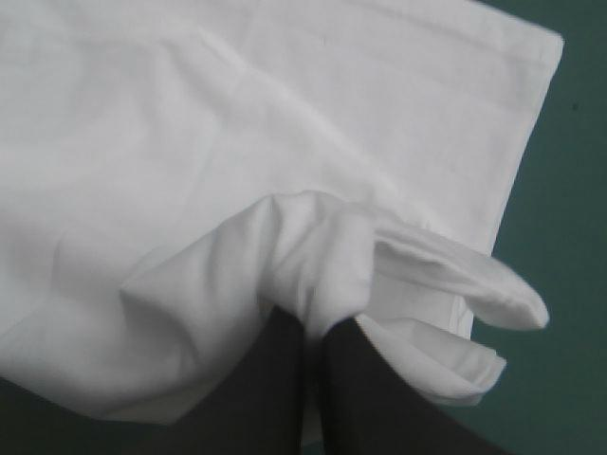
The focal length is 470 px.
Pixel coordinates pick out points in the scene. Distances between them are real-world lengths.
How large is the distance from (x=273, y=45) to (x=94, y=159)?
117 millimetres

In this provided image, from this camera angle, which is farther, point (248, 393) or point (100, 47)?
point (100, 47)

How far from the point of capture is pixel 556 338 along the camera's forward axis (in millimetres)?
252

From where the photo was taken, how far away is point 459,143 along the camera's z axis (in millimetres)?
268

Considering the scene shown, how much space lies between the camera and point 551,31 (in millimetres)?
281

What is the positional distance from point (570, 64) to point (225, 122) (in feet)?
0.671

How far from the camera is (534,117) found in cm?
27.2

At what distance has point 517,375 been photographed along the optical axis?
9.75 inches

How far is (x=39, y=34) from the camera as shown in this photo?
0.840 feet

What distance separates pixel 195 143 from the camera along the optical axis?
0.250 m

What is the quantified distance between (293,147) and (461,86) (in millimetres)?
106

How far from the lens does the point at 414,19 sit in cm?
27.8

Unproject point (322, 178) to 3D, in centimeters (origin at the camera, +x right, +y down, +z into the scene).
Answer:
(1.1, -1.5, 25.3)

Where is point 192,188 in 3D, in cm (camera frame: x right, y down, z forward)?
(-5.7, -0.9, 24.3)

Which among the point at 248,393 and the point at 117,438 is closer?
the point at 248,393

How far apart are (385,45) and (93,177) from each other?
17.7 centimetres

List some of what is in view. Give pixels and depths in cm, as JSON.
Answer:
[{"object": "T-shirt", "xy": [237, 142], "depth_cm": 25.3}]
